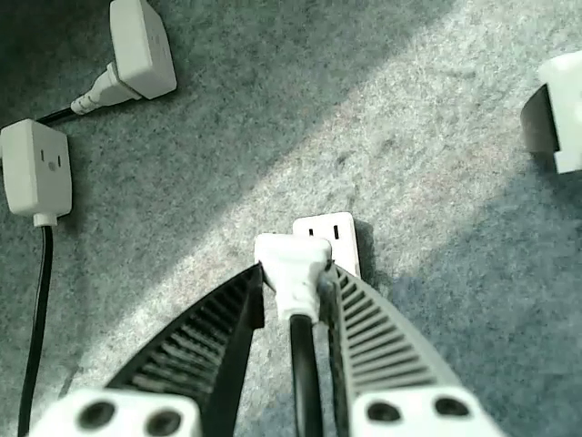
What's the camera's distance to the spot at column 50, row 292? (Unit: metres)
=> approx. 0.235 meters
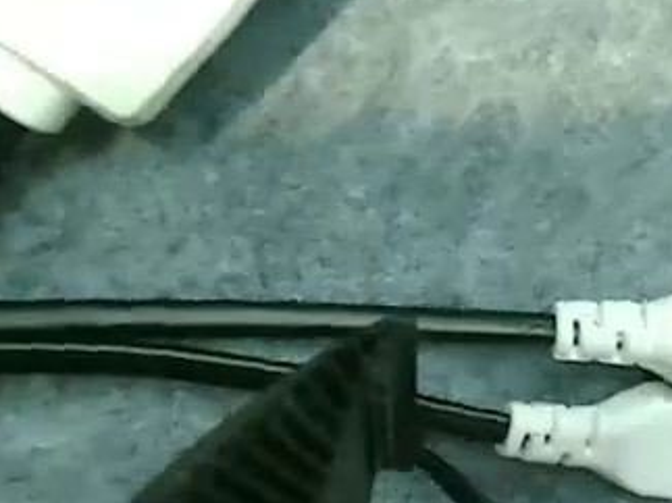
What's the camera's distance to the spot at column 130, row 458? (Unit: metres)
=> approx. 0.160 meters
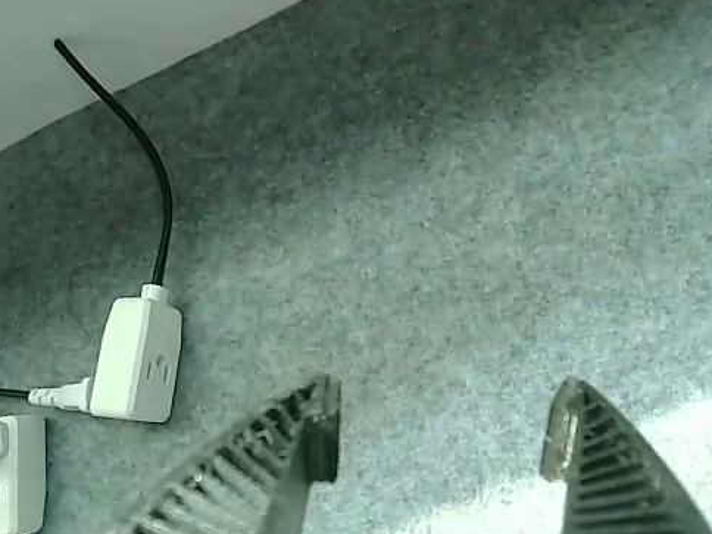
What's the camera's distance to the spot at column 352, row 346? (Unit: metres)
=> approx. 0.280 meters
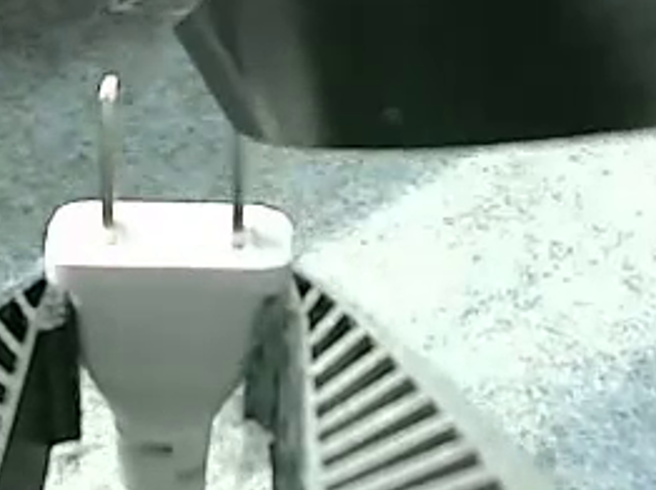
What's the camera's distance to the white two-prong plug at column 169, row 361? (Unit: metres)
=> approx. 0.119 meters
